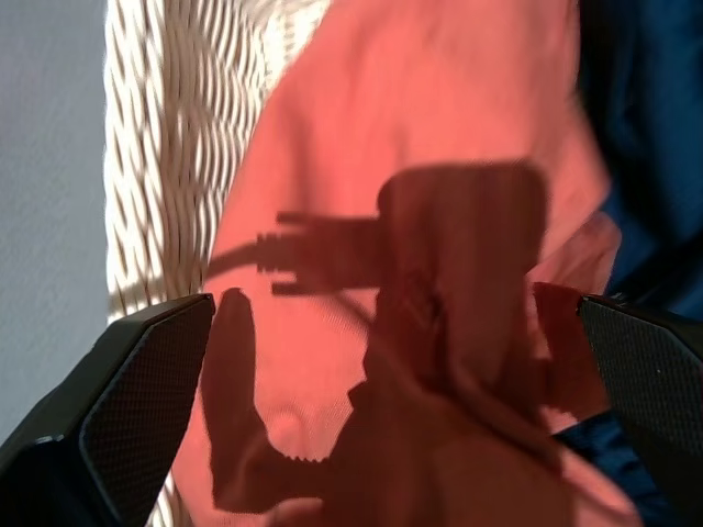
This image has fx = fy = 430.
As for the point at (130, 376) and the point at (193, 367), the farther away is the point at (193, 367).
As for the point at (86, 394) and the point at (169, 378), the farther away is the point at (169, 378).
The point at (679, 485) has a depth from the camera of 76mm.
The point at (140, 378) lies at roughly 80mm from the camera.
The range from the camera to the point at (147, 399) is 82mm.
